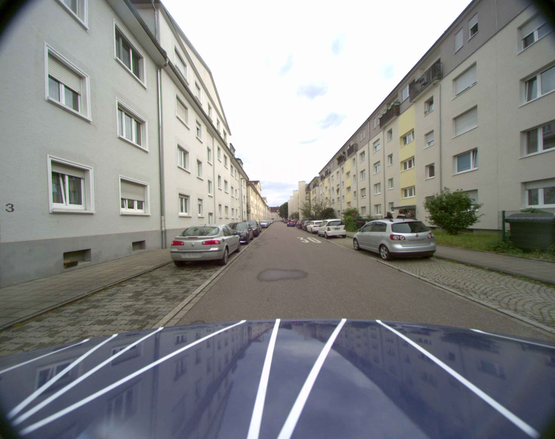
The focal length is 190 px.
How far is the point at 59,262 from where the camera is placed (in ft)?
18.2

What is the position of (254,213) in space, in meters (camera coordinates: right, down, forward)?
(-6.83, -2.30, 55.92)

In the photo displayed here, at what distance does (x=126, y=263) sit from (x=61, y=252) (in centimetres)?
201

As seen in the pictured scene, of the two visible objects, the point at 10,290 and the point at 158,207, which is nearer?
the point at 10,290

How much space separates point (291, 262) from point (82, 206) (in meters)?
7.46

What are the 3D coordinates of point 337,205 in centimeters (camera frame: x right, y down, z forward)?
(1273, -356, 4212)

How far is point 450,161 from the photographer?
1455 cm

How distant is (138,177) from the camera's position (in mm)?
8947

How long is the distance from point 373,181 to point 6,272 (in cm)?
2960

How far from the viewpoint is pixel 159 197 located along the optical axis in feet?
34.1

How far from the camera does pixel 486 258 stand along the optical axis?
23.5 ft

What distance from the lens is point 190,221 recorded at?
1367cm

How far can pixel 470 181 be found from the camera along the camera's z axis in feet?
43.0

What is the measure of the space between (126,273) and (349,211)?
2550cm

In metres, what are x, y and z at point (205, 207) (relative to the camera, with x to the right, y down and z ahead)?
(-6.22, -1.18, 16.57)

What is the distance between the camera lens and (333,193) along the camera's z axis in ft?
151

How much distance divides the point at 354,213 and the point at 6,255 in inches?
1113

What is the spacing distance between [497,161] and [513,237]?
7.76 m

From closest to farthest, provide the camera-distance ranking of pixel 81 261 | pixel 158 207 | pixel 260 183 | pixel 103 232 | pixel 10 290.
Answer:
pixel 10 290 < pixel 81 261 < pixel 103 232 < pixel 158 207 < pixel 260 183

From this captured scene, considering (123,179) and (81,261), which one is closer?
(81,261)

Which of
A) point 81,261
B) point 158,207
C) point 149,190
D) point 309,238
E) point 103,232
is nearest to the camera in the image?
point 81,261

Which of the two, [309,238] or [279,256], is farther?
[309,238]

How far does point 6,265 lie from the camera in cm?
445
